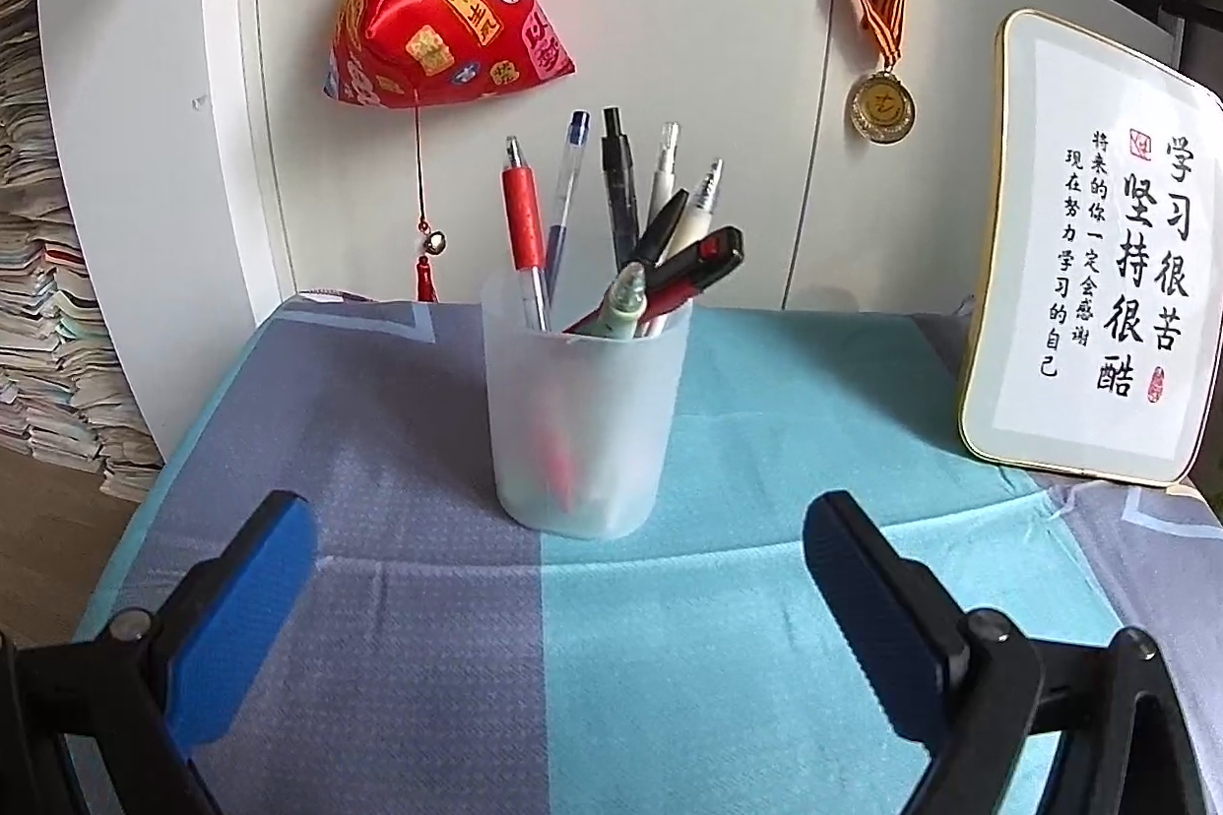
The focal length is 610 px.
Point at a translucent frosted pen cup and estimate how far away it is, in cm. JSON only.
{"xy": [577, 410], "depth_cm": 18.4}
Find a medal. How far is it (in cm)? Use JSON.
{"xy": [878, 99], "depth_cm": 47.3}
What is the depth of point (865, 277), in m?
0.586
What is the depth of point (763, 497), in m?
0.240
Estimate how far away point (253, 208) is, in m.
0.532
